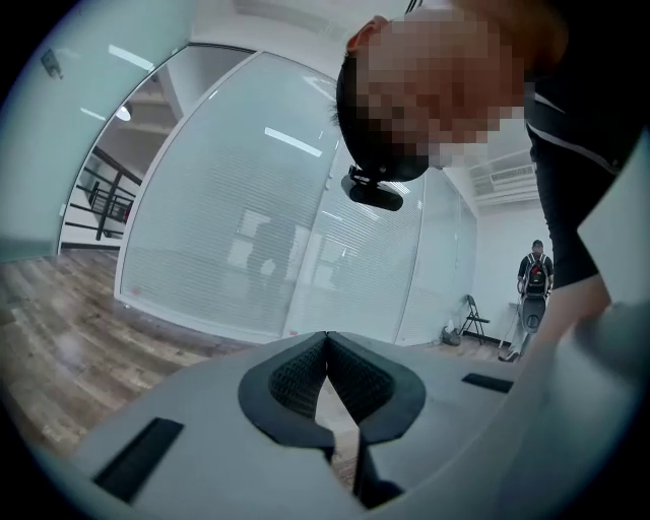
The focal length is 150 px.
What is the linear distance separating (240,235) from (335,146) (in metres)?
0.908

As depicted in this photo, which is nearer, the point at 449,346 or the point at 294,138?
the point at 294,138

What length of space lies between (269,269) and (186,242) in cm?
48.1

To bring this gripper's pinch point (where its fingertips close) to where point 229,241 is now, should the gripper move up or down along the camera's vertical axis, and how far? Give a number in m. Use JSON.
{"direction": "up", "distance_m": 0.149}

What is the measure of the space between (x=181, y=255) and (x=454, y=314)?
3161 mm

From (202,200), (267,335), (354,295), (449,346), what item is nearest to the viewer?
(202,200)

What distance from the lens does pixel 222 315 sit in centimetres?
73.1

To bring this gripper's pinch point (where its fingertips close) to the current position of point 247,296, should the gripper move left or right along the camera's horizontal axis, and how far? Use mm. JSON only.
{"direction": "left", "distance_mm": 434}

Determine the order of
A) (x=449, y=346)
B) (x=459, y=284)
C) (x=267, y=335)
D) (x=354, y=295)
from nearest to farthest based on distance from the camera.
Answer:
(x=267, y=335)
(x=354, y=295)
(x=449, y=346)
(x=459, y=284)

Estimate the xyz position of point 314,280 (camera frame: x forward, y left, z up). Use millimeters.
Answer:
(948, 63, -136)

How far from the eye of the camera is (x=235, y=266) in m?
0.758

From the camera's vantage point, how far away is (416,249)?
1373 millimetres

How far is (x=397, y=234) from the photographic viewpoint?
1.249 meters

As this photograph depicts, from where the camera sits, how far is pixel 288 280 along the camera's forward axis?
34.74 inches

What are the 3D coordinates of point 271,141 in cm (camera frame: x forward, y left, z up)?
(80.0, 33.1, 74.0)

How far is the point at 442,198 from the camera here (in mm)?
1622

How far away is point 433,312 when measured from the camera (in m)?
1.570

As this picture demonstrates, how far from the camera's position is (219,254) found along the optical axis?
2.372 feet

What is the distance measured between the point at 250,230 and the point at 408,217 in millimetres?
1328

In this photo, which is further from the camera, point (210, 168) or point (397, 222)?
point (397, 222)

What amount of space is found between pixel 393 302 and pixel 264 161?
4.704 feet

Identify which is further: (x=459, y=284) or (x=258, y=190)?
(x=459, y=284)

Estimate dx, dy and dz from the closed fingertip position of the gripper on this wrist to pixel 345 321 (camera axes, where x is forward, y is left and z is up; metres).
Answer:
(0.944, -0.146, -0.396)

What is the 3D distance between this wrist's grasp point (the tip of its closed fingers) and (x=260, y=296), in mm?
812

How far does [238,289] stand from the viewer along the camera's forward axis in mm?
766

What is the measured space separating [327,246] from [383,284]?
1.917 feet

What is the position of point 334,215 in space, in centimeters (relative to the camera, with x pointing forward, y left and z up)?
(99.6, -6.8, 28.8)
